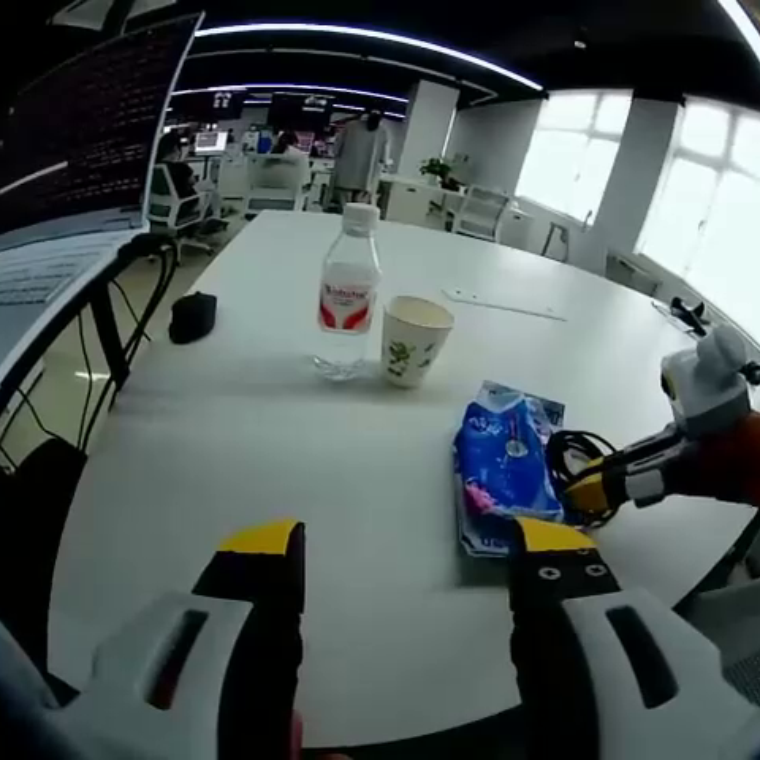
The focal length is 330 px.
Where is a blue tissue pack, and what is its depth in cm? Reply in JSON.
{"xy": [501, 474], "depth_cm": 26.3}
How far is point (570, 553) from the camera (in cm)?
7.6
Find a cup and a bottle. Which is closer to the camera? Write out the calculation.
Cup: pixel (420, 347), depth ≈ 32.4 cm
Bottle: pixel (350, 277), depth ≈ 27.6 cm
Comparison: 27.6 < 32.4
Closer to the camera: bottle
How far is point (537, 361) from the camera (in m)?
0.483
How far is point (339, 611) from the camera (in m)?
0.170
